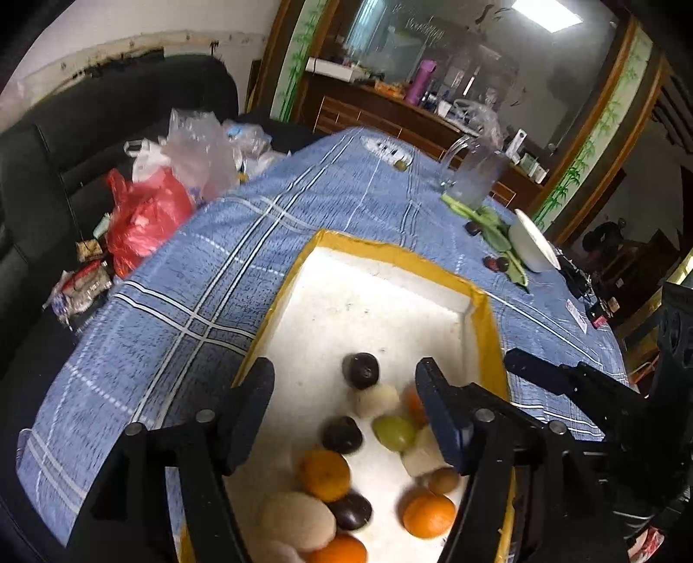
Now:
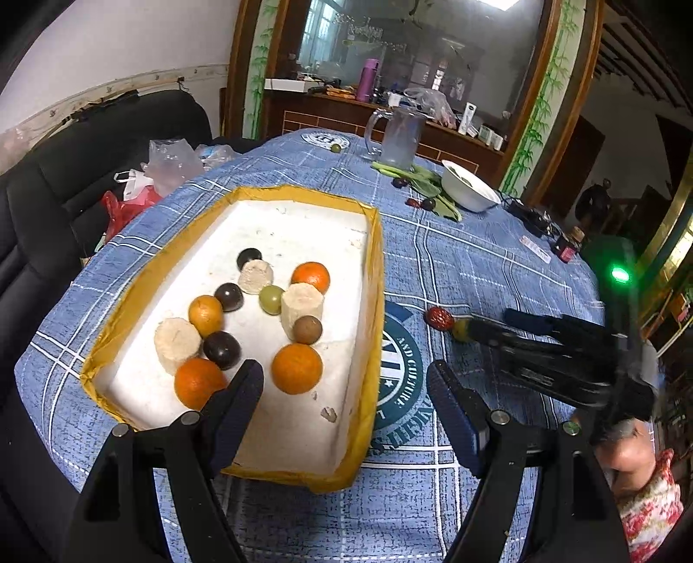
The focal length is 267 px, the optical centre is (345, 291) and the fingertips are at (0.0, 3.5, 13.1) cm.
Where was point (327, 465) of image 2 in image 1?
out of view
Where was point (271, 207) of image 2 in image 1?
[361, 265]
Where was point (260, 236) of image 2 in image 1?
[353, 314]
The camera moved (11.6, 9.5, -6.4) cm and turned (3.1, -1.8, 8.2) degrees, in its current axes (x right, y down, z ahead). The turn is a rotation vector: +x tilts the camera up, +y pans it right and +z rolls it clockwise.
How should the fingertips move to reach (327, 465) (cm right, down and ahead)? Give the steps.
Match in image 1: out of view, so can't triangulate
Depth by eye ≈ 14.5 cm
Right of the camera ≈ -1.1 cm
Down from the camera ≈ 11.2 cm
Offset = (right, down, depth) - fingertips = (-1.1, 11.2, 14.5) - (0.0, 3.5, 13.1) = (-1.1, 7.7, 1.4) cm
Between the fingers? no
